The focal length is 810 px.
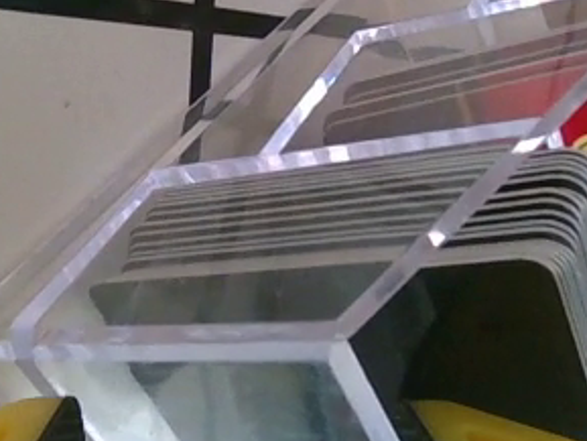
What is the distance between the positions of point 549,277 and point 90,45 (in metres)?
0.062

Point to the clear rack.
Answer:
(250,261)

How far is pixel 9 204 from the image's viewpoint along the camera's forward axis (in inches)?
3.80

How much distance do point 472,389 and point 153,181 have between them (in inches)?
1.93

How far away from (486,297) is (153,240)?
40 millimetres

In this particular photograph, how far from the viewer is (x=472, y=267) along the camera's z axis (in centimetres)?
7.6

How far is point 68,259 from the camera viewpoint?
0.102 meters

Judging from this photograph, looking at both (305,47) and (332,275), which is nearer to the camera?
(332,275)

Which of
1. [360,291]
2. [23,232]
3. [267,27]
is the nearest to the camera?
[360,291]

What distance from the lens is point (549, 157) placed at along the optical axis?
8.2 centimetres

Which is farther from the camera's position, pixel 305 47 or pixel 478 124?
pixel 305 47

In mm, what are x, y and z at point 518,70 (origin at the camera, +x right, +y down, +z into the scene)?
(27, -18, 96)

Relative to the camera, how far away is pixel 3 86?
93mm

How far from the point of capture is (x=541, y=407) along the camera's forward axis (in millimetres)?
85

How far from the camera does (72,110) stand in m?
0.101

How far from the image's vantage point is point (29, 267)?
100 mm

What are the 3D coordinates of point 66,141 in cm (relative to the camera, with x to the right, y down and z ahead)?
(-2.9, -1.0, 10.1)
